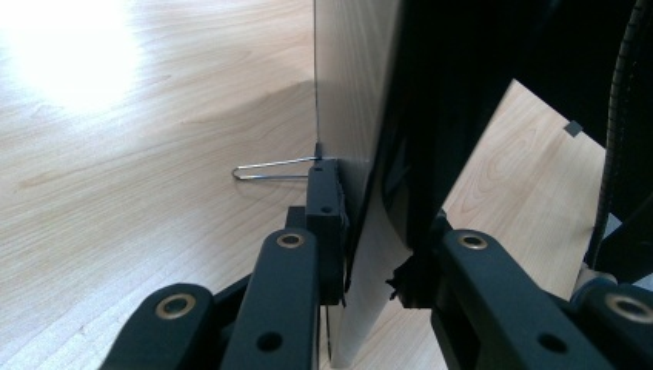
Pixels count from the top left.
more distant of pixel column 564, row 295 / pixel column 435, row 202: pixel column 564, row 295
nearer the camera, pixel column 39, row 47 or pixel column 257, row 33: pixel column 39, row 47
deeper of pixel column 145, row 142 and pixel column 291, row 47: pixel column 291, row 47
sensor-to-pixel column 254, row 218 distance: 263 mm
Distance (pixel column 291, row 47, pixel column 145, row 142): 220 mm
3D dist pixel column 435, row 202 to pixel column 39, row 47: 372 mm
